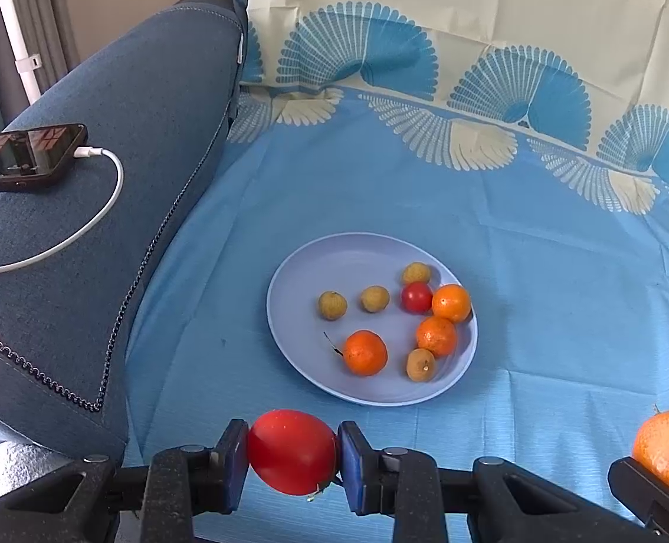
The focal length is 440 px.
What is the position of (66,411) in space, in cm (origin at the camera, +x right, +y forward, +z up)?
(-18.1, 24.6, -9.1)

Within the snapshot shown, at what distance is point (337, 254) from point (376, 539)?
0.28 meters

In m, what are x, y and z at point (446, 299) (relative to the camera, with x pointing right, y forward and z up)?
(0.106, 0.405, -0.025)

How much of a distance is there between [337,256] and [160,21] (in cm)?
47.5

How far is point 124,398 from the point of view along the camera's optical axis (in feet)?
1.08

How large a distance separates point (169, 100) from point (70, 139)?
0.17 meters

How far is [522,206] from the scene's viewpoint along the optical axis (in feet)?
1.91

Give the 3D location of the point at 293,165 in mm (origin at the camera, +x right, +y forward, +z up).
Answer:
(-52, 570, 141)

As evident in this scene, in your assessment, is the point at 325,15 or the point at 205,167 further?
the point at 325,15

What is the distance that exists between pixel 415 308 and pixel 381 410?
0.11 meters

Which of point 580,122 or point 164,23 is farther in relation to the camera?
point 580,122

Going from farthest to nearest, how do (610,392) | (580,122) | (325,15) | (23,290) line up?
(580,122), (325,15), (610,392), (23,290)

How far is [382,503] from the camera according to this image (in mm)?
95

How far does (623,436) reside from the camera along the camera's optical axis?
0.36 m

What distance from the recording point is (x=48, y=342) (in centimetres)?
24.5

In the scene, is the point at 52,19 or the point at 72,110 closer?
the point at 72,110

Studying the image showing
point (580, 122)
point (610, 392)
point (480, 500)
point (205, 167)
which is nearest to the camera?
point (480, 500)

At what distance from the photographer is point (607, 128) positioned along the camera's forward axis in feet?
2.23

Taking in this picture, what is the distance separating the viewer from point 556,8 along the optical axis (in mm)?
574

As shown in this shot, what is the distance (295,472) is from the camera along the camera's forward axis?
0.12 meters

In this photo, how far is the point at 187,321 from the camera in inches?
15.63

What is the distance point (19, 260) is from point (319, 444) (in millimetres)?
247

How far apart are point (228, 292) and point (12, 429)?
0.816ft
